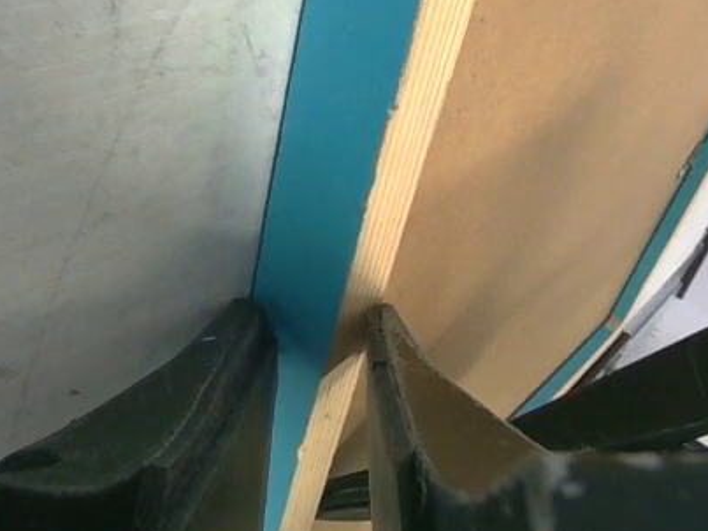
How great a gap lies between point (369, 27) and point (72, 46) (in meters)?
0.04

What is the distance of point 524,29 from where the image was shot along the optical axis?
0.522 feet

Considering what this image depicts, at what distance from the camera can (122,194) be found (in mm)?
106

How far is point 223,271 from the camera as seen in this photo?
137 millimetres

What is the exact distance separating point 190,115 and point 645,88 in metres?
0.20

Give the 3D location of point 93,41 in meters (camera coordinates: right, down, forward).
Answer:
(-0.031, -0.026, 0.088)

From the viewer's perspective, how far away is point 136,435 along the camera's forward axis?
0.08 meters

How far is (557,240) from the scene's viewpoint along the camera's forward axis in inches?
10.89

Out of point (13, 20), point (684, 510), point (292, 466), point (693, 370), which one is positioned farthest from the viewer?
point (693, 370)

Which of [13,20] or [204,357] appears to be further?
[204,357]

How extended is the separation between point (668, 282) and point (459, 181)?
640mm

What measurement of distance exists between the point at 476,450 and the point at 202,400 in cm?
3.4

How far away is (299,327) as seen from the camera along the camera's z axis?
5.69 inches

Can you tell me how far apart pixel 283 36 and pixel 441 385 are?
0.06 metres

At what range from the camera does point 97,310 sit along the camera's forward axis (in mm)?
116

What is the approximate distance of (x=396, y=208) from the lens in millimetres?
132

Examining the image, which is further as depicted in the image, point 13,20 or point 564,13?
point 564,13

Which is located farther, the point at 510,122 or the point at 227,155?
the point at 510,122

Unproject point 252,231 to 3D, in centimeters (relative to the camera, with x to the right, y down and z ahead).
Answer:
(-1.8, -0.6, 13.7)

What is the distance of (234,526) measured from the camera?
0.09m

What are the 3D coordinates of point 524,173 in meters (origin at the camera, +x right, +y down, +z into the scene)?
(0.047, -0.025, 0.209)

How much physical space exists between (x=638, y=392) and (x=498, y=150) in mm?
73

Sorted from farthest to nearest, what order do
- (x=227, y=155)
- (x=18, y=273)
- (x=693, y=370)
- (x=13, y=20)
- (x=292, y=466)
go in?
(x=693, y=370), (x=292, y=466), (x=227, y=155), (x=18, y=273), (x=13, y=20)
